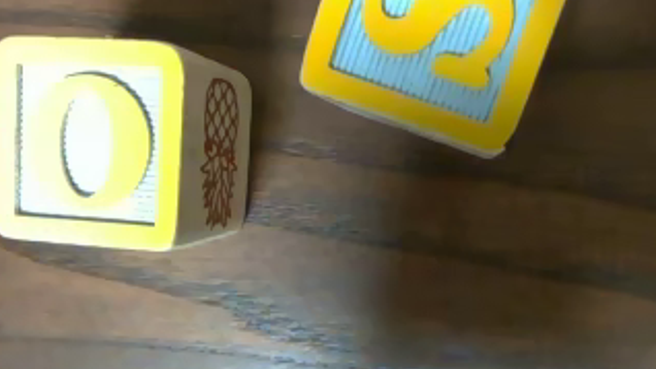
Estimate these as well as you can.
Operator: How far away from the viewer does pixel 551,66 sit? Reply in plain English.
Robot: The distance from the camera to pixel 551,66 is 11.4 centimeters.
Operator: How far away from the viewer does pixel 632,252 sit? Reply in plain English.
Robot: The distance from the camera to pixel 632,252 is 11.1 centimeters.
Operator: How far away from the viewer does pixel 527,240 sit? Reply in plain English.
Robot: The distance from the camera to pixel 527,240 is 11.5 centimeters.
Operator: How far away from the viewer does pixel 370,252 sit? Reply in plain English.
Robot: The distance from the camera to pixel 370,252 is 12.1 centimeters.
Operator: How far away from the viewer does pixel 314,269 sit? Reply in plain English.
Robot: The distance from the camera to pixel 314,269 is 12.3 centimeters.
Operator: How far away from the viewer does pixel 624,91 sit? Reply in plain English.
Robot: The distance from the camera to pixel 624,91 is 11.2 centimeters.
